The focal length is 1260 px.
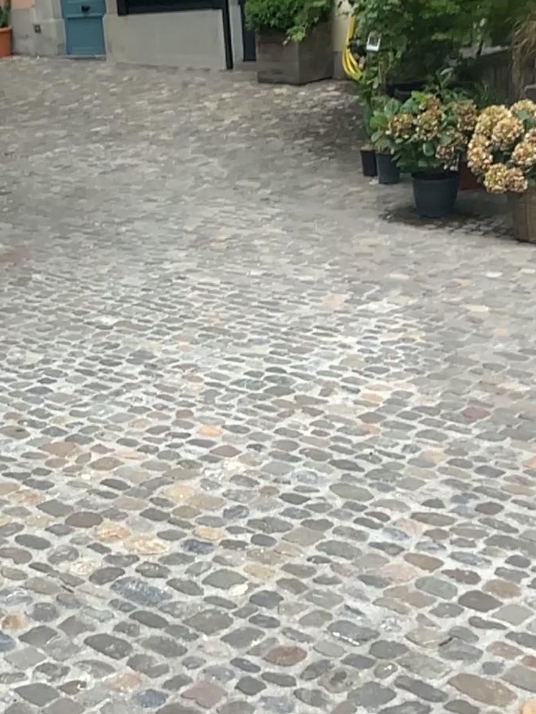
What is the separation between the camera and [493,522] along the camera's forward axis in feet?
12.1

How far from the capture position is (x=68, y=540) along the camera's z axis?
3.65m

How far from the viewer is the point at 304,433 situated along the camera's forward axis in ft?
14.5

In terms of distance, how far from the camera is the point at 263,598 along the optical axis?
3281 millimetres

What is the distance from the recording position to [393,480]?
401cm

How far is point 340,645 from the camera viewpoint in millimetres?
3042
